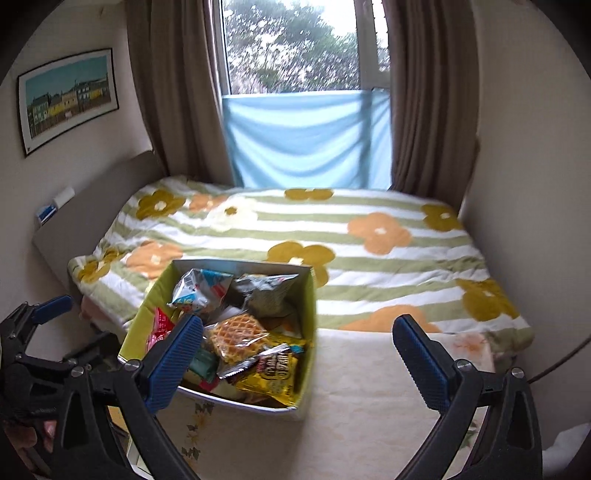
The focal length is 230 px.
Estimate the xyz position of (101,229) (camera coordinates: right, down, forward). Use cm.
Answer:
(-112.6, -13.5, 95.6)

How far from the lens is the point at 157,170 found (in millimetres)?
1356

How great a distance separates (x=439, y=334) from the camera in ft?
1.282

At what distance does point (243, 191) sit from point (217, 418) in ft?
4.072

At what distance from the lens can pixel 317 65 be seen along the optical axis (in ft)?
3.438

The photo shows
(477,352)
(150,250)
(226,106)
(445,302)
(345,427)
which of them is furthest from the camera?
(226,106)

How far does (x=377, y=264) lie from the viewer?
820 millimetres

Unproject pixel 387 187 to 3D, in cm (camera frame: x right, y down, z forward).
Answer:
(62.5, -44.2, 142.1)

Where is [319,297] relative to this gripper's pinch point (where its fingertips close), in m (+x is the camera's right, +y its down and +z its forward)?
(0.078, 0.111, 0.599)

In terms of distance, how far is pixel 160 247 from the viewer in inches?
36.52

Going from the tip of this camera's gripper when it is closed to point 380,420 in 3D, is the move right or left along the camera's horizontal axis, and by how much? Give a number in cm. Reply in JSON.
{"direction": "right", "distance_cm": 14.0}

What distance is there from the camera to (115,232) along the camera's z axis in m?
0.976

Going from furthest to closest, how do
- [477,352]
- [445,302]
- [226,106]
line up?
[226,106] → [445,302] → [477,352]

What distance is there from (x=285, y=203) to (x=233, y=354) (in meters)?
0.972

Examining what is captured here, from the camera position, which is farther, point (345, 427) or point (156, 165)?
point (156, 165)

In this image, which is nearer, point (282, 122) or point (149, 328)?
point (149, 328)

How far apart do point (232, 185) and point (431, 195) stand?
54.74 inches

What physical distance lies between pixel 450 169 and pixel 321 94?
2.951ft

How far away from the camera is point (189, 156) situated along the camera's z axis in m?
1.419

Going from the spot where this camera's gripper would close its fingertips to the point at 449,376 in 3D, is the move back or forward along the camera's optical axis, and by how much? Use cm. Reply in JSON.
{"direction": "back", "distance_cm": 7.0}

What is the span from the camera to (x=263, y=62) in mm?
1068

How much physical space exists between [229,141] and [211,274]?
1.372 metres

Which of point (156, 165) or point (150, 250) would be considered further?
point (156, 165)

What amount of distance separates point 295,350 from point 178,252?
0.819 m

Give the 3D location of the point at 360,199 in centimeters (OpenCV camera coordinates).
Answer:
(33.7, -27.3, 112.5)

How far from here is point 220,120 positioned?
1221 millimetres

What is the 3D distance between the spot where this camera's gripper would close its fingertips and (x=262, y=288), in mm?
248
